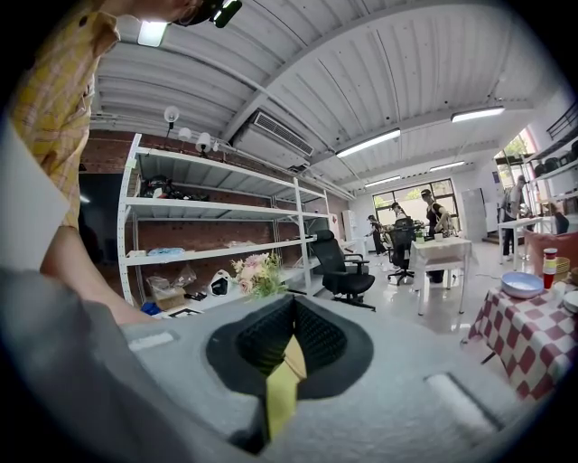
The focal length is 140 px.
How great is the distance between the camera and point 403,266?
206.4 cm

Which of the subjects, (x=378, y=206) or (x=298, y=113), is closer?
(x=298, y=113)

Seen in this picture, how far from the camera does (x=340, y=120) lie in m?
2.049

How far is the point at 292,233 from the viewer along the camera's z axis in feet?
9.763

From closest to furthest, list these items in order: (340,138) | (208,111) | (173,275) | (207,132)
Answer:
(173,275) → (208,111) → (207,132) → (340,138)

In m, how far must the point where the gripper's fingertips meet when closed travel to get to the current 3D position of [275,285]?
0.307

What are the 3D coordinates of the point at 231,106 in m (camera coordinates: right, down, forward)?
(-0.903, -1.839, 1.552)

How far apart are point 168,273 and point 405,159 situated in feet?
19.756

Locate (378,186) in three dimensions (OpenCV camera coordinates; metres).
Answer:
(3.577, -1.721, 4.955)

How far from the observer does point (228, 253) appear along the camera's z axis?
122.2cm

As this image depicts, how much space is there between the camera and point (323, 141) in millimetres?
2628

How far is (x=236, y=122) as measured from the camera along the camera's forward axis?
1.627 m

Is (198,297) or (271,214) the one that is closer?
(198,297)

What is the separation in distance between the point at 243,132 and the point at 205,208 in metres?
1.487

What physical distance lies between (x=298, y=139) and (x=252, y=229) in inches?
71.25

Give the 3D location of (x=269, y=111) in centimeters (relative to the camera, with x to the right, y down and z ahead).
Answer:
(-35.8, -188.4, 179.9)

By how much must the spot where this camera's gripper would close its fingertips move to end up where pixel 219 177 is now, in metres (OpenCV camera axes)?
(-0.901, -0.688, 1.429)

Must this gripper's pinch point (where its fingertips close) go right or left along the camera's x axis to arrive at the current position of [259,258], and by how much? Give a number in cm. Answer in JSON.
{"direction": "left", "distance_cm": 9.4}

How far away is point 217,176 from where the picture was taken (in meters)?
1.504

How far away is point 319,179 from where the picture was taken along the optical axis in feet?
12.662

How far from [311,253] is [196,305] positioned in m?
2.393

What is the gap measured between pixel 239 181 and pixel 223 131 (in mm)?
1125

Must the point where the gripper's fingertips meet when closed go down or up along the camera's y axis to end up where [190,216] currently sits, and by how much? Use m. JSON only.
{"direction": "up", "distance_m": 0.205}

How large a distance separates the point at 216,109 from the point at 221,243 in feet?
6.768

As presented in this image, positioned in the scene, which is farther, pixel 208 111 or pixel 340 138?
pixel 340 138

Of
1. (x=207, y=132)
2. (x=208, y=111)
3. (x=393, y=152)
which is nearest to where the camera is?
(x=208, y=111)

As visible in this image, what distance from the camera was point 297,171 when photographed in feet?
10.964
